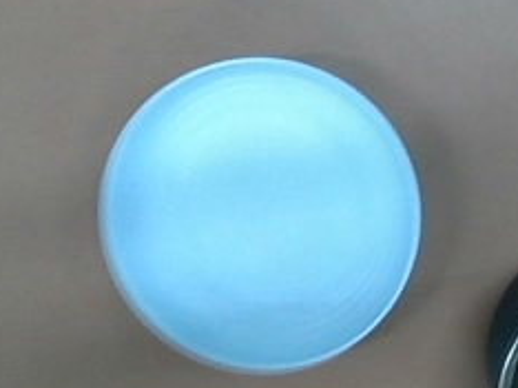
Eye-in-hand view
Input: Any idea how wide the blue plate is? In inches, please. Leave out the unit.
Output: 7.9
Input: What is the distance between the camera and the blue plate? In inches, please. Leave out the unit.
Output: 21.8
